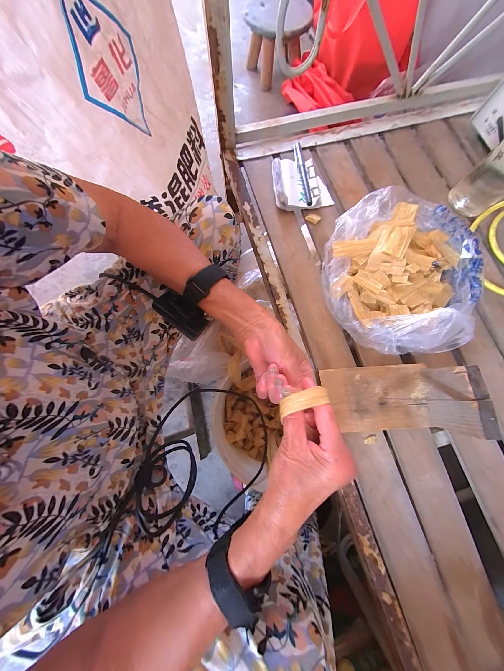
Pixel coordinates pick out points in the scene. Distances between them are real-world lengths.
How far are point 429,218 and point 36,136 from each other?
550mm

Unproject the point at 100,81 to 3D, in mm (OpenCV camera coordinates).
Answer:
(-154, -259, 217)

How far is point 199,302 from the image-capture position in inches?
10.33

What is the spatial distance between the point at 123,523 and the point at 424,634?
0.39m

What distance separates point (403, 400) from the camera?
297 millimetres

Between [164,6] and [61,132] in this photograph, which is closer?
[61,132]

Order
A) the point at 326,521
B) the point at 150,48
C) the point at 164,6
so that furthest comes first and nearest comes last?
the point at 326,521 → the point at 164,6 → the point at 150,48

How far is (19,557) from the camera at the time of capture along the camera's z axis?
0.503ft

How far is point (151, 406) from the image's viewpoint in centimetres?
32.1

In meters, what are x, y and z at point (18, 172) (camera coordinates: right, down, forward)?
(-0.167, -0.116, 0.153)

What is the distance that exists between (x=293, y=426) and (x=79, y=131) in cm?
38.1

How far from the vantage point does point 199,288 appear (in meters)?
0.25

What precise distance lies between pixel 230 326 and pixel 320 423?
14.6cm

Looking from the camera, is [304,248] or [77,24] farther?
[304,248]

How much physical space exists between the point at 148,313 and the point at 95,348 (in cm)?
8.2

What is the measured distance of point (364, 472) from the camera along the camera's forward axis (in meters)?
0.30

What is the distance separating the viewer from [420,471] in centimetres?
29.9

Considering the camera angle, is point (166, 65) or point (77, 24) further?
point (166, 65)

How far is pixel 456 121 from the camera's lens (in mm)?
445

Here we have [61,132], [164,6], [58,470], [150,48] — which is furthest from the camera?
[164,6]

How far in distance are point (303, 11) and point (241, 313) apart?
50.89 inches

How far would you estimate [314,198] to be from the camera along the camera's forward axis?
1.248 feet

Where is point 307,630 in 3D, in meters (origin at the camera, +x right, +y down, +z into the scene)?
(0.054, 0.286, 0.207)
